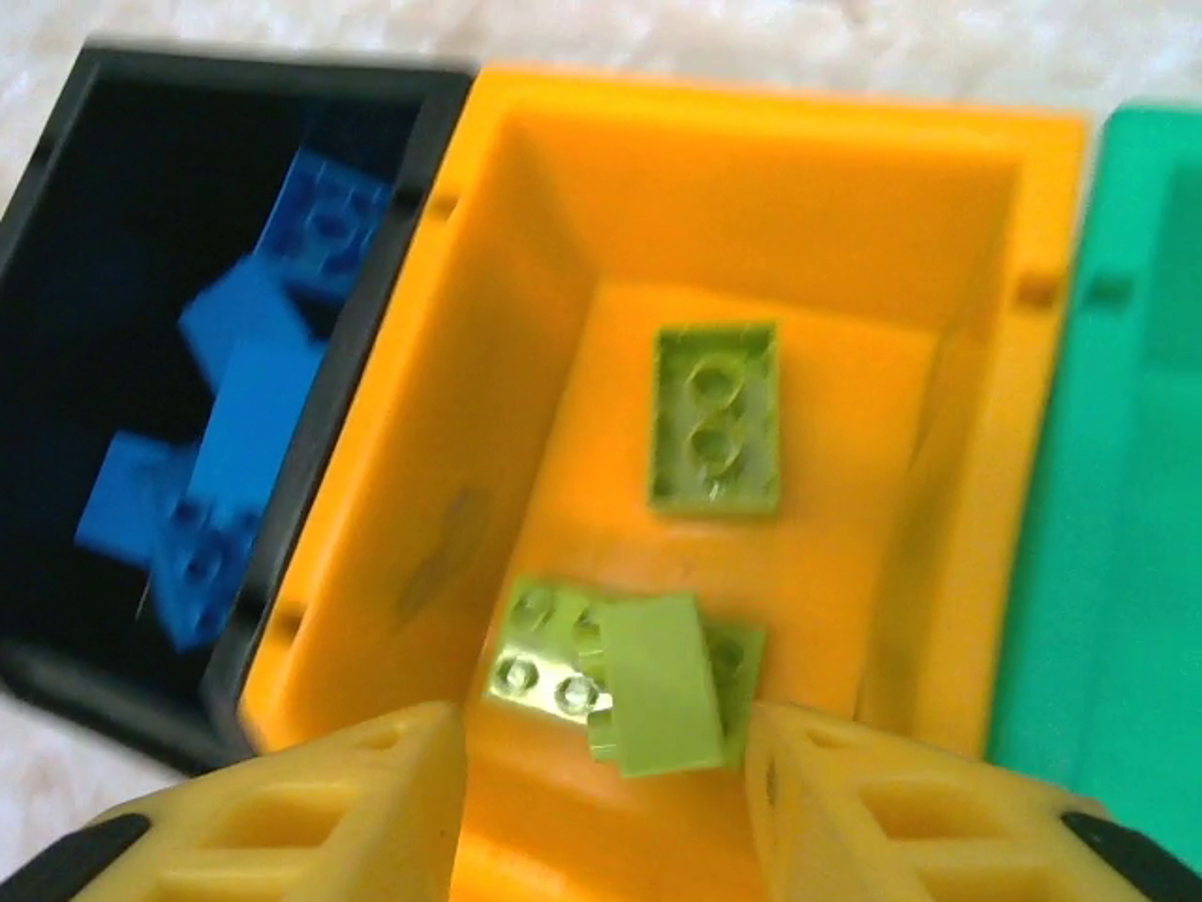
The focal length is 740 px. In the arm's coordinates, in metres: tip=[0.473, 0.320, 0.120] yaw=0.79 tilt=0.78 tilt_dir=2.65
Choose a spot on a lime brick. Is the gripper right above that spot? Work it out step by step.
Lime brick: at (654, 686)
Spot straight below the gripper: (693, 714)
Offset right in the picture ≈ -0.008 m
Offset up in the picture ≈ 0.006 m
Picture right, in the arm's axes = (cos(yaw), sin(yaw)) = (cos(0.79), sin(0.79)) = (0.704, 0.710)
Picture up, in the arm's axes = (-sin(yaw), cos(yaw)) = (-0.710, 0.704)
Move = offset right × picture right + offset up × picture up = -0.008 × (0.704, 0.710) + 0.006 × (-0.710, 0.704) = (-0.010, -0.001) m
New position = tip + move = (0.473, 0.320) + (-0.010, -0.001) = (0.463, 0.319) m
Distance to move = √((-0.010)² + (-0.001)²) = 0.010 m
Lined up (within 0.02 m)? 0.010 < 0.02, so yes
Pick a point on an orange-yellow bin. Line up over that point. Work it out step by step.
Orange-yellow bin: at (752, 151)
Spot straight below the gripper: (693, 714)
Offset right in the picture ≈ 0.023 m
Offset up in the picture ≈ 0.110 m
Picture right, in the arm's axes = (cos(yaw), sin(yaw)) = (cos(0.79), sin(0.79)) = (0.704, 0.710)
Picture up, in the arm's axes = (-sin(yaw), cos(yaw)) = (-0.710, 0.704)
Move = offset right × picture right + offset up × picture up = 0.023 × (0.704, 0.710) + 0.110 × (-0.710, 0.704) = (-0.062, 0.094) m
New position = tip + move = (0.473, 0.320) + (-0.062, 0.094) = (0.411, 0.414) m
Distance to move = √((-0.062)² + 0.094²) = 0.113 m
Lined up before the move (within 0.02 m)? 0.113 ≥ 0.02, so no
